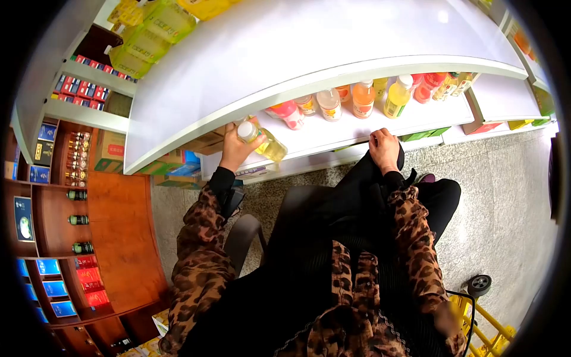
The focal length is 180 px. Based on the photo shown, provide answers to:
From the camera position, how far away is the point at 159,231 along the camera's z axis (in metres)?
1.541

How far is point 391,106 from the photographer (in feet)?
1.433

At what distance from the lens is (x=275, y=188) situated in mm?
1087

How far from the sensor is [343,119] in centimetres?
55.8

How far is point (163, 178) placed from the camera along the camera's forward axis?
0.876 meters

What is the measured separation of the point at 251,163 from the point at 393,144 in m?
0.467

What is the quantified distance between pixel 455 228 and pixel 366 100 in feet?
3.325

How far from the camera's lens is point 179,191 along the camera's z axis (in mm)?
1445

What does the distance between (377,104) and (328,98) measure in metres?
0.214

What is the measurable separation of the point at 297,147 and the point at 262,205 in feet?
2.077

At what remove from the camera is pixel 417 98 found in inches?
18.13

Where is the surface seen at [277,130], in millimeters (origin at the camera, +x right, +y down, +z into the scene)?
(-30, -156, 597)

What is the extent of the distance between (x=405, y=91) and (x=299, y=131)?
13.67 inches

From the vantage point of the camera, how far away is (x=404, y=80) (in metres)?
0.322

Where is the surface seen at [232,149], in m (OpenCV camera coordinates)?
(-0.118, -0.061, 0.390)

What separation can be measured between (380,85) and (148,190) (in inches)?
82.60

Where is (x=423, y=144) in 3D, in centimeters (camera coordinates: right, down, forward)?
(76.6, -18.5, 80.2)

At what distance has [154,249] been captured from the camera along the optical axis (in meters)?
1.516
